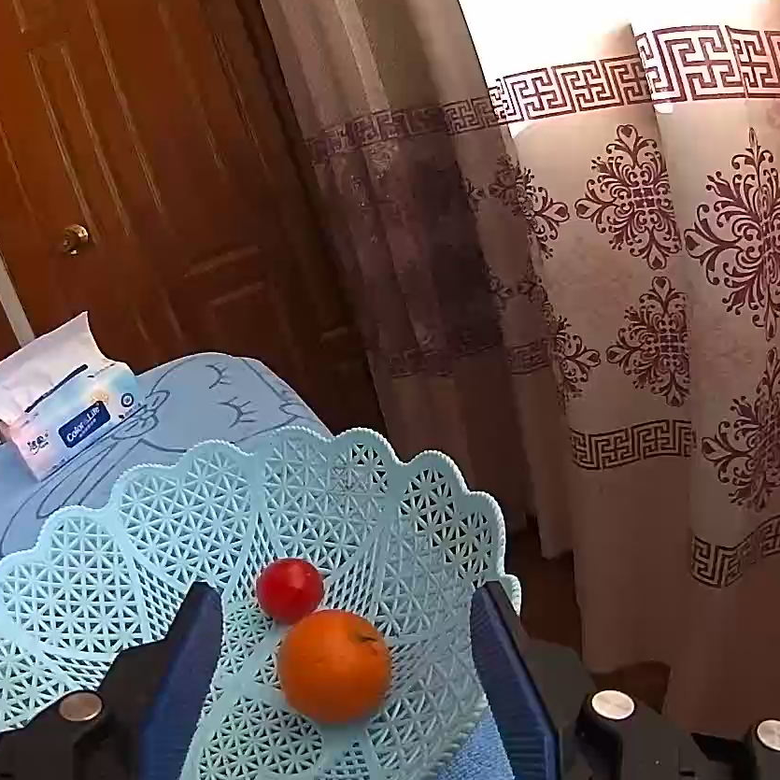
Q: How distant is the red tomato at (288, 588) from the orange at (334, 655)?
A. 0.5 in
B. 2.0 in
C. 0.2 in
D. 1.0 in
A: B
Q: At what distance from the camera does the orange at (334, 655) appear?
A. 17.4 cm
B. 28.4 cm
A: A
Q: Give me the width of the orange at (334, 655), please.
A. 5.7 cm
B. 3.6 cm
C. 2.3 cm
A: B
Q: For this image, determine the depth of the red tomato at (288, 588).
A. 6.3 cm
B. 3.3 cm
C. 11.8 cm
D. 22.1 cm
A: D
